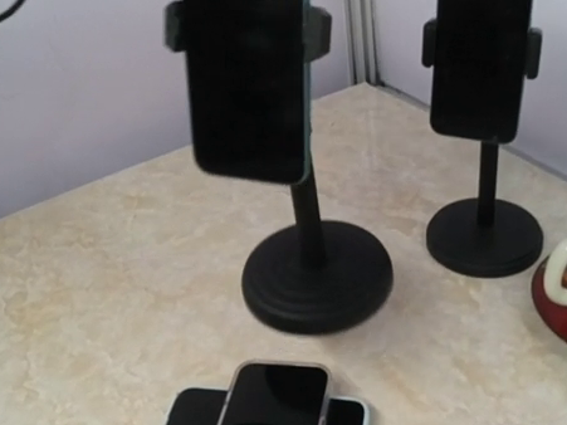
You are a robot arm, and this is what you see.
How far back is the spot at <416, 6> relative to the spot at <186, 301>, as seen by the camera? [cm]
26.1 cm.
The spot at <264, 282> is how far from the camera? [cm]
45.5 cm.
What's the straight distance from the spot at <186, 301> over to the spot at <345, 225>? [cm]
18.5 cm.
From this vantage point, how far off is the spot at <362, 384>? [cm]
48.3 cm.
